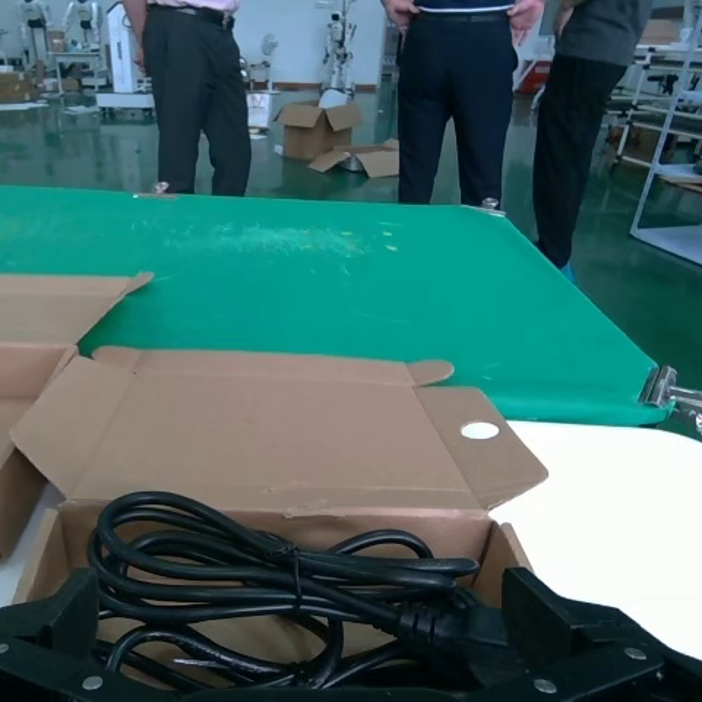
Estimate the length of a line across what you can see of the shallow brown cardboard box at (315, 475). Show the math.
Actual span ≈ 29.0 cm
Edges: (45, 474), (543, 477)
Apparent span = √((543 − 45)² + (477 − 474)²) = 498 px
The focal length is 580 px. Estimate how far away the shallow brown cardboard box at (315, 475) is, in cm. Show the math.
Depth = focal length × actual span / apparent span = 580 × 29.0 / 498 = 33.8 cm
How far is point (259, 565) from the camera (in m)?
0.267
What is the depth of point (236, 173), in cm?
203.0
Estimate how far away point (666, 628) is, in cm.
30.8
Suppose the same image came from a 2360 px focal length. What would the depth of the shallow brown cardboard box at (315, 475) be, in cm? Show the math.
Depth = focal length × actual span / apparent span = 2360 × 29.0 / 498 = 137.4 cm
